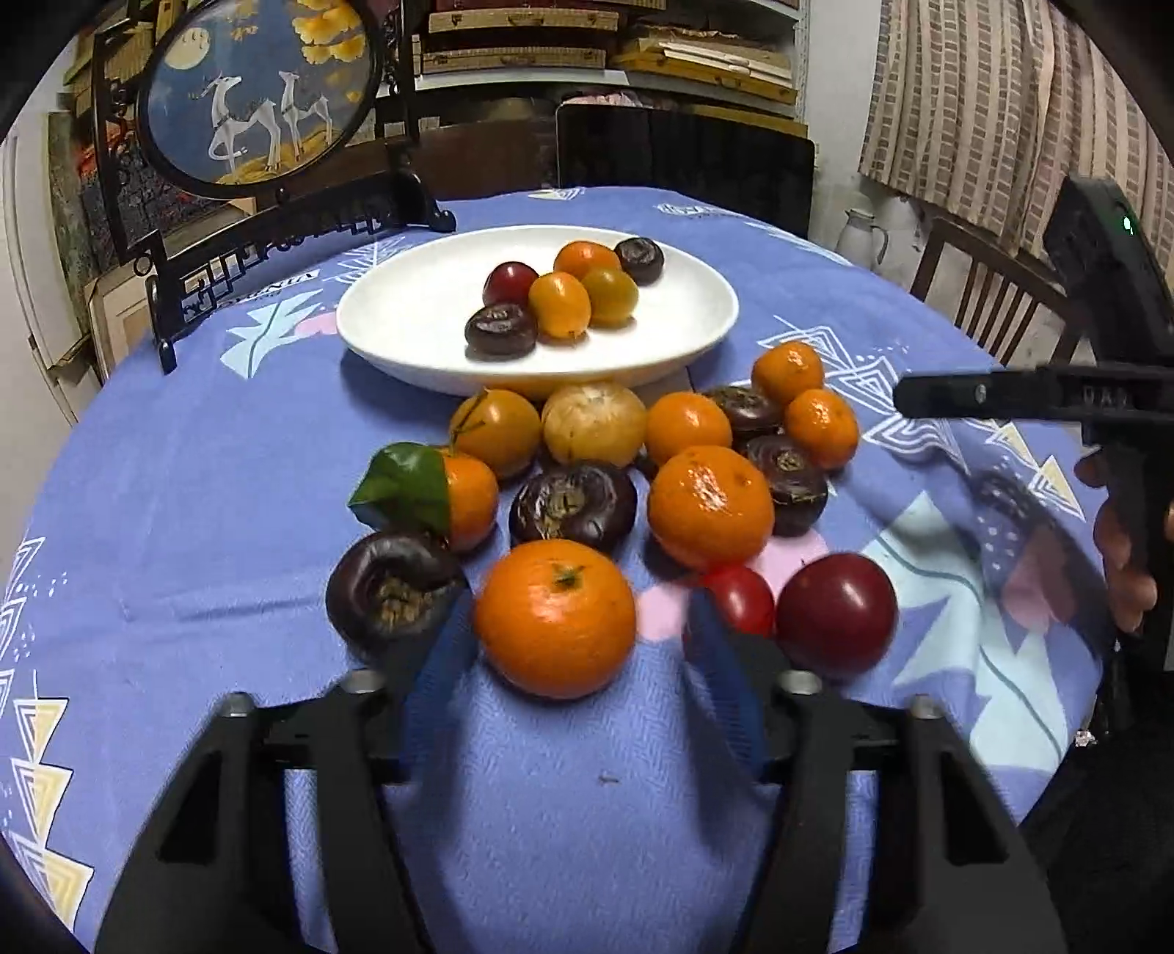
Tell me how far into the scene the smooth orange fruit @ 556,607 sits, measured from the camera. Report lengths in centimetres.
11.0 cm
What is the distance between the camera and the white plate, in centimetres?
27.7 cm
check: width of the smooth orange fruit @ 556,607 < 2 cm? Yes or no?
no
